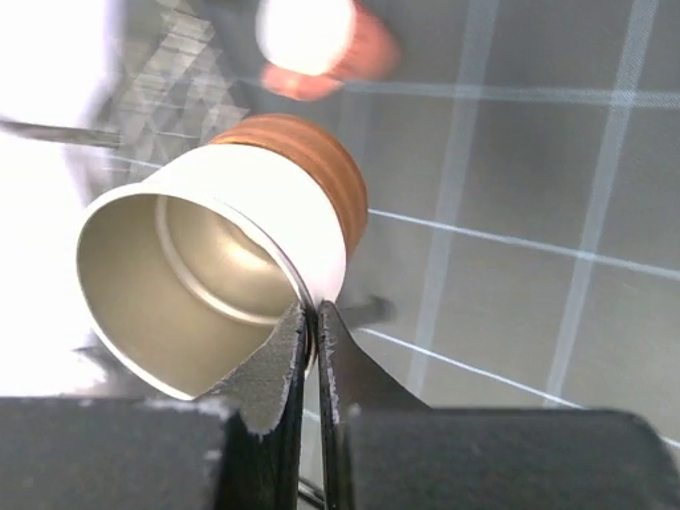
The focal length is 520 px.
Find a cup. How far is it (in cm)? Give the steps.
Position in the image: (194, 256)
Endpoints: (97, 333), (348, 155)
Apparent size = sqrt((348 - 97)^2 + (333 - 155)^2) = 308 px
True size: about 10.4 cm
Distance from the camera = focal length * true size / apparent size = 520 * 10.4 / 308 = 17.6 cm
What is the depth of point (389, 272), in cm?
46.9
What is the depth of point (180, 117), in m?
0.574
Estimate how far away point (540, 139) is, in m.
0.382
